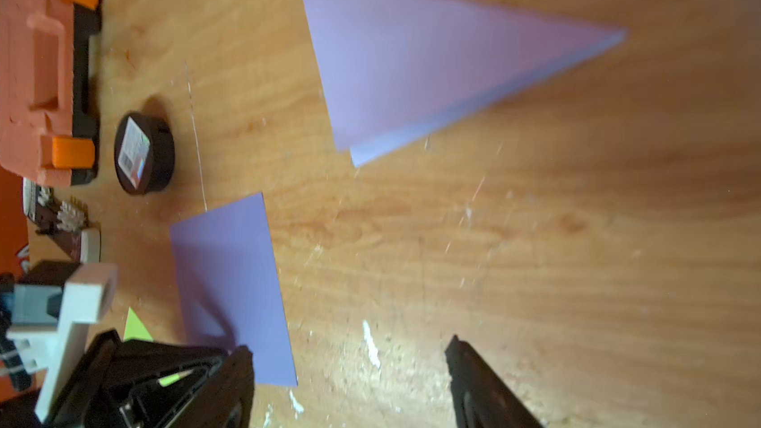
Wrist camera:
> Which way is the purple paper near [233, 313] from the gripper, left or right?
left
> How much farther forward along the approach axis is the purple paper near [233, 313] than the fingertips (meters)? Roughly is fine.
0.14
